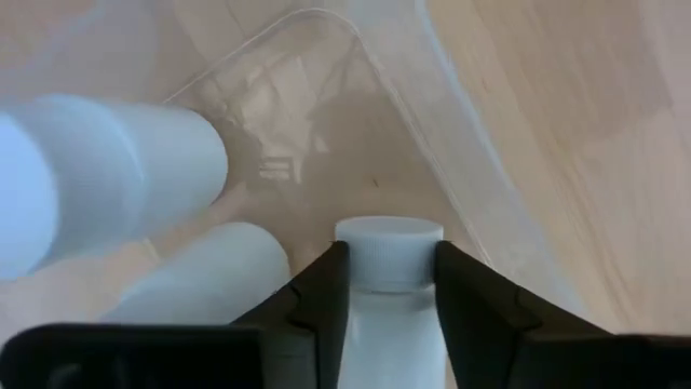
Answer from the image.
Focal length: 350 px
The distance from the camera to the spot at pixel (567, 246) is 5.3 in.
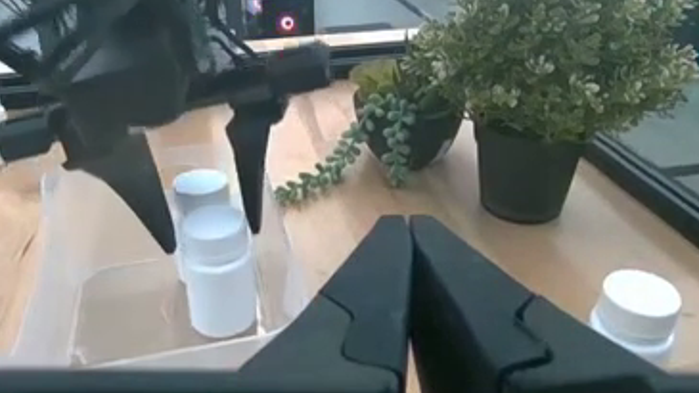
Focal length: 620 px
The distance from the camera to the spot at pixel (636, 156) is 21.3 in.
